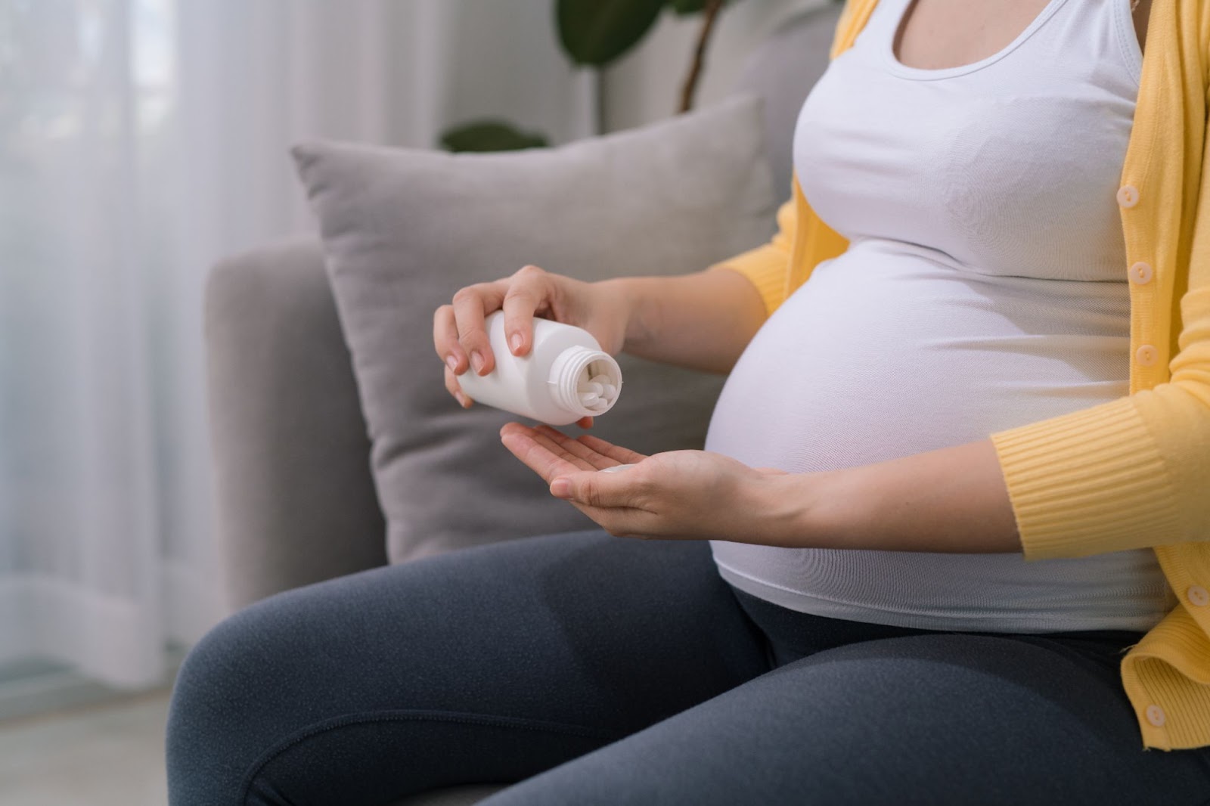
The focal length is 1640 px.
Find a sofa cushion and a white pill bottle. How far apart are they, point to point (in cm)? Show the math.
Sofa cushion: at (494, 236), depth ≈ 136.5 cm
White pill bottle: at (547, 374), depth ≈ 104.6 cm
Difference across the image ≈ 13.3 cm
Depth difference = 136.5 - 104.6 = 31.9 cm
Total distance = sqrt(difference across the image^2 + depth difference^2) = sqrt(13.3^2 + 31.9^2) = 34.6 cm
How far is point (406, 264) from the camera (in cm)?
135.6
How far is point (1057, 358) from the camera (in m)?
1.03
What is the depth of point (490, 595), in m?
1.13
